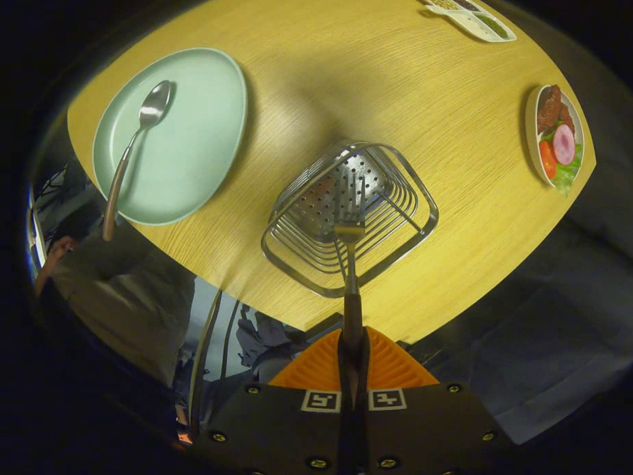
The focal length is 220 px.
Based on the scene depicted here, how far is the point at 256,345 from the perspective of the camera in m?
0.667

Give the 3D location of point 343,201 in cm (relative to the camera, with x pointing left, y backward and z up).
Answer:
(-2.5, -21.0, 3.9)

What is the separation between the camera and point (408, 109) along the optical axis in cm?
17.5

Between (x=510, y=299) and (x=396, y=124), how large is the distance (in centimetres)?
65.6

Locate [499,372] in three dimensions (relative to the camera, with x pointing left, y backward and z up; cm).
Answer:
(-50.5, -36.3, -45.9)

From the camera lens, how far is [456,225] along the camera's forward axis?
0.246 m

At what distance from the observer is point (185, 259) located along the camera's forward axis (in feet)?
0.829

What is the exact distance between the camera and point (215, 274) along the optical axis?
0.871 feet

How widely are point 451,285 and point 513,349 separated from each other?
44.1 cm

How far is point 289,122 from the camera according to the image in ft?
0.606

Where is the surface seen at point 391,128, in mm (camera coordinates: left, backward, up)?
(-69, -188, 125)

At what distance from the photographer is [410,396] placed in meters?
0.056

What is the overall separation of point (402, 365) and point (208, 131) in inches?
9.97

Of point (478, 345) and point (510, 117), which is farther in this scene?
point (478, 345)

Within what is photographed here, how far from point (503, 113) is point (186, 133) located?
357mm

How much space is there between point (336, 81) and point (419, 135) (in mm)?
106

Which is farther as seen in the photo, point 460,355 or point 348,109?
point 460,355

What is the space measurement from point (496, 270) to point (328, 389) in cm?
37.9

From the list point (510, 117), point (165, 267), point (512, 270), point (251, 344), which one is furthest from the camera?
point (251, 344)

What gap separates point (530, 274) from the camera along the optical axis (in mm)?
426

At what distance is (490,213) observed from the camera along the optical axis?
9.25 inches

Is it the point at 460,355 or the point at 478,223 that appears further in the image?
the point at 460,355

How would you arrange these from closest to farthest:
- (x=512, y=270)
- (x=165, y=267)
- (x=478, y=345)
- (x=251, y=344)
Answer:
1. (x=512, y=270)
2. (x=165, y=267)
3. (x=478, y=345)
4. (x=251, y=344)
